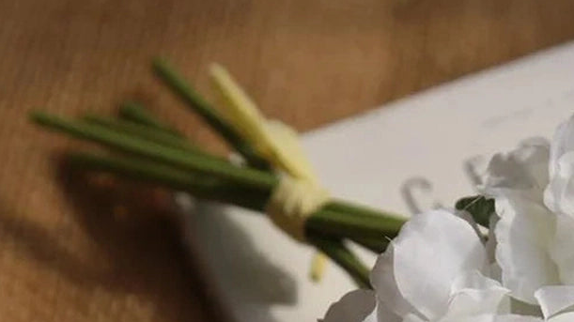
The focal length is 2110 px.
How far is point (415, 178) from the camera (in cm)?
65.1
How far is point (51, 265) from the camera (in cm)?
65.2
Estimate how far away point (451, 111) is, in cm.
67.0
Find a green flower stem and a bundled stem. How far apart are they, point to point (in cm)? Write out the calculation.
Green flower stem: pixel (158, 153), depth ≈ 65.0 cm
Bundled stem: pixel (214, 173), depth ≈ 64.0 cm
Gap in the image plane ≈ 2.0 cm
Depth gap = 65.0 - 64.0 = 1.0 cm
Total distance = √(gap in the image plane² + depth gap²) = √(2.0² + 1.0²) = 2.2 cm
